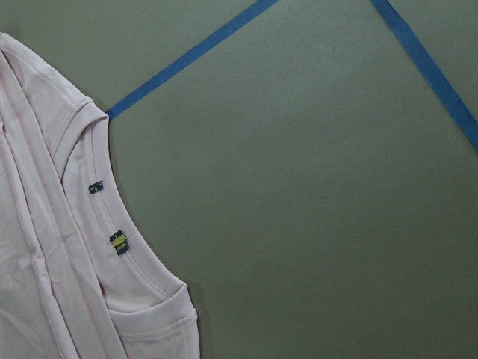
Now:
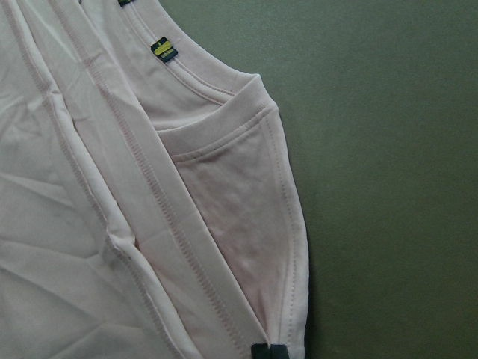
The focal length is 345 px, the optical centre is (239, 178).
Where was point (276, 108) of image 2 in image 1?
[194, 318]
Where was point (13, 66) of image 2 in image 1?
[10, 222]
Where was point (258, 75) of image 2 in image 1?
[185, 284]
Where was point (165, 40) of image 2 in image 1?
[121, 233]
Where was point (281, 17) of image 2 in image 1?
[208, 238]
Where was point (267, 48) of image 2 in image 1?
[195, 263]
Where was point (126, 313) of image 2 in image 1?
out of view
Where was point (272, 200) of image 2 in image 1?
out of view
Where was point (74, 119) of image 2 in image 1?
[52, 281]
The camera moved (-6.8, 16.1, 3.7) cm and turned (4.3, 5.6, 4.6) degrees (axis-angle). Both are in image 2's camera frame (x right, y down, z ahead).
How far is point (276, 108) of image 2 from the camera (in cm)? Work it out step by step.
In image 1: (194, 318)
Lens distortion: small
Corrected for the turn = (194, 318) rotated by (-4.3, -5.6, -4.6) degrees = (170, 357)
Disparity in y = 357 − 108 = 249 px
Pixels from centre = 357 − 178 = 179 px
Depth = (focal length × move down − pixels from centre × move ahead) ÷ disparity = (345 × 16.1 − 179 × 3.7) ÷ 249 = (5554.5 − 662.3) ÷ 249 = 4892.2 ÷ 249 = 19.6 cm
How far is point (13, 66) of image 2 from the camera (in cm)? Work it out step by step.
In image 1: (10, 222)
Lens distortion: small
Corrected for the turn = (10, 222) rotated by (-4.3, -5.6, -4.6) degrees = (-40, 274)
Disparity in y = 274 − 66 = 208 px
Pixels from centre = 274 − 178 = 96 px
Depth = (focal length × move down − pixels from centre × move ahead) ÷ disparity = (345 × 16.1 − 96 × 3.7) ÷ 208 = (5554.5 − 355.2) ÷ 208 = 5199.3 ÷ 208 = 25.0 cm
